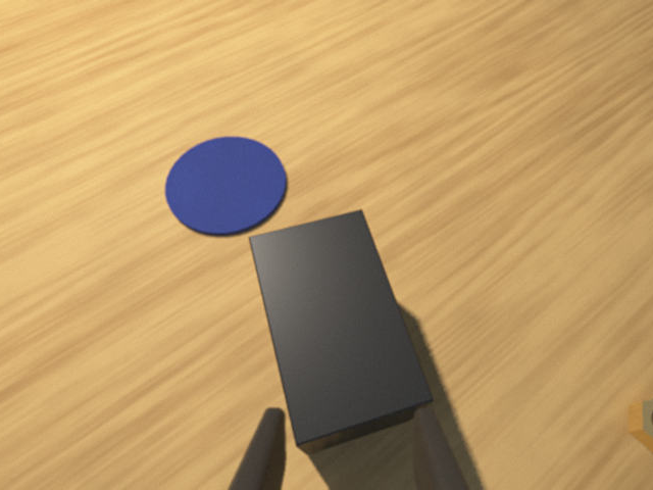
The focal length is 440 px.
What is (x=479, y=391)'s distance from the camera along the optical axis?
0.25 m

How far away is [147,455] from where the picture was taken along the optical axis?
9.52 inches

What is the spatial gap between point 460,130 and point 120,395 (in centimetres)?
29.8

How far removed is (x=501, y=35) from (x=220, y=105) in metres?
0.26

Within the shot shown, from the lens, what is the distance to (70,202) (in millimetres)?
321

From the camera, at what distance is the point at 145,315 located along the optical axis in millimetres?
279

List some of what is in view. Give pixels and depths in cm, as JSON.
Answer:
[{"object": "box", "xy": [337, 332], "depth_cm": 19.6}, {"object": "coaster", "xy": [225, 186], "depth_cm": 31.9}]

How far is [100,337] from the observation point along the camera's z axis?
0.898 feet

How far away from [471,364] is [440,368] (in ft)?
0.06

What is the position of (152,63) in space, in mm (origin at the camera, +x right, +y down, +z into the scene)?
(-147, -155, 387)

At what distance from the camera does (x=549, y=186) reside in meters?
0.32

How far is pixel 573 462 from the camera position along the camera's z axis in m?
0.23

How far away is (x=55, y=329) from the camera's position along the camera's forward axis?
0.909 feet

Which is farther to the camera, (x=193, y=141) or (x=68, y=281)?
(x=193, y=141)

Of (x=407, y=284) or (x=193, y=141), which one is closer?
(x=407, y=284)

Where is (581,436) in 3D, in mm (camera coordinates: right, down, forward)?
(143, 107, 237)

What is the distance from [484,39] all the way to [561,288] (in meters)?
0.25
